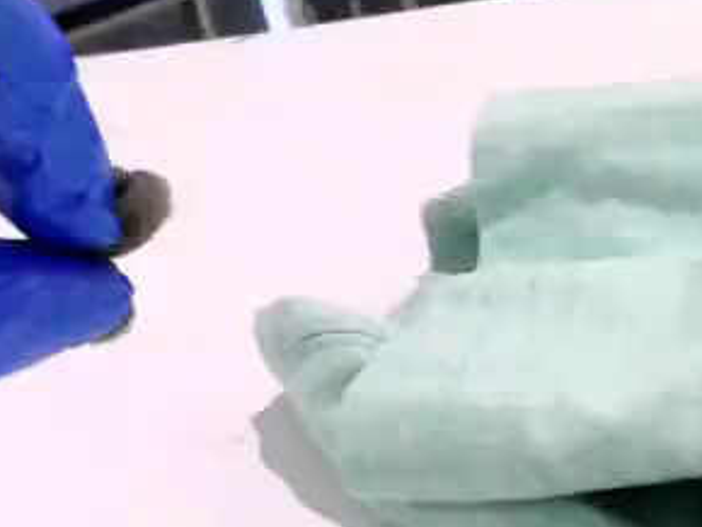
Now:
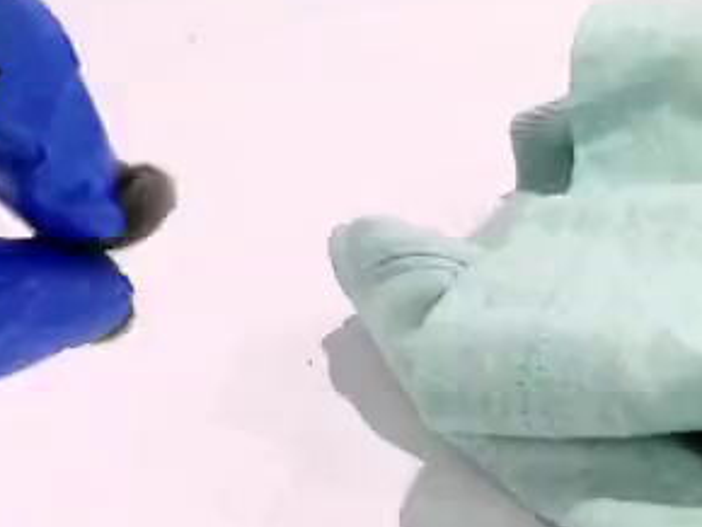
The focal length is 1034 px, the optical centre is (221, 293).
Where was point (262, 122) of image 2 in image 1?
[189, 210]
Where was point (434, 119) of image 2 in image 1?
[351, 204]
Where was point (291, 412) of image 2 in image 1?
[223, 489]
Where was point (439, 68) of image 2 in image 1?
[354, 157]
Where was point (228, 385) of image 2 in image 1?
[161, 466]
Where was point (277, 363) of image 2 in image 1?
[208, 442]
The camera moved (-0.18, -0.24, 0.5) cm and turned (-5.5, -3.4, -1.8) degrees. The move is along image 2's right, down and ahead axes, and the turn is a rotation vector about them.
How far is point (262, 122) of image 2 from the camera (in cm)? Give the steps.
In image 1: (189, 210)
Lens distortion: too large to triangulate
Depth ≈ 30.1 cm
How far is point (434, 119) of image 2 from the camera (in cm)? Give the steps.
In image 1: (351, 204)
Lens distortion: too large to triangulate
Depth ≈ 26.2 cm
